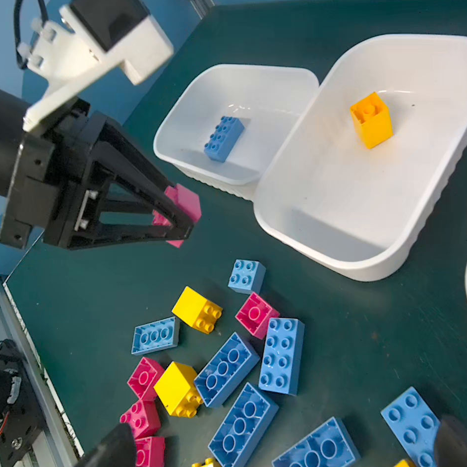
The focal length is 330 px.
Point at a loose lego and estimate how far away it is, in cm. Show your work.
Location: (281, 355)
Edge pixels: (263, 353), (301, 357)
Apparent size = √((301 - 263)² + (357 - 353)²) = 38 px
True size ≈ 3.6 cm
Depth = focal length × true size / apparent size = 330 × 3.6 / 38 = 31.3 cm
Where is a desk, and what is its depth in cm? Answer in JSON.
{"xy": [391, 345], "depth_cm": 29.3}
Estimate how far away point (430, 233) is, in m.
0.320
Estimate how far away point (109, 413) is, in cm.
40.1
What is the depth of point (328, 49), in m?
0.509
